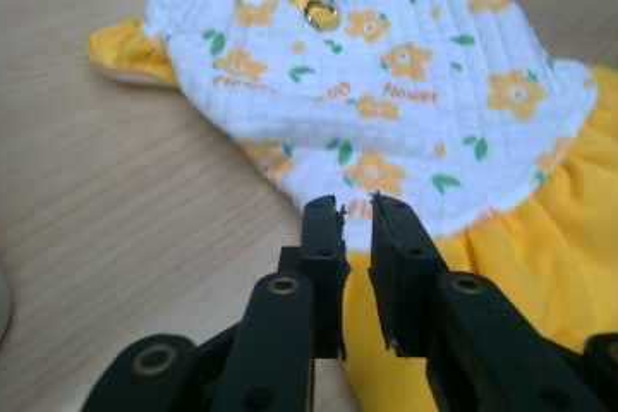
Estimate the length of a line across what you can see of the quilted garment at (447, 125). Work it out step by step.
Real size ≈ 18.5 cm
Edge pixels: (217, 125), (581, 125)
Size in pixels = 581 - 217 = 364 px
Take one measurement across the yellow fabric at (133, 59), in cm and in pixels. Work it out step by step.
Real size ≈ 3.5 cm
Edge pixels: (102, 69), (163, 50)
Size in pixels = sqrt((163 - 102)^2 + (69 - 50)^2) = 64 px
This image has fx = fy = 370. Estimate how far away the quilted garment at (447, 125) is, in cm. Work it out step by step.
Depth = focal length * real size / size in pixels = 370 * 18.5 / 364 = 18.8 cm
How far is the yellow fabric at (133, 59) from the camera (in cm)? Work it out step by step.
Depth = focal length * real size / size in pixels = 370 * 3.5 / 64 = 20.2 cm
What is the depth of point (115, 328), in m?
0.144
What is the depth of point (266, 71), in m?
0.204
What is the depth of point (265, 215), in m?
0.174
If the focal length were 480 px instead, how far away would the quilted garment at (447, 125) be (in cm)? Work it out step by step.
Depth = focal length * real size / size in pixels = 480 * 18.5 / 364 = 24.4 cm
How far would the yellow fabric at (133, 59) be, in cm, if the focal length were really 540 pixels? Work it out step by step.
Depth = focal length * real size / size in pixels = 540 * 3.5 / 64 = 29.5 cm
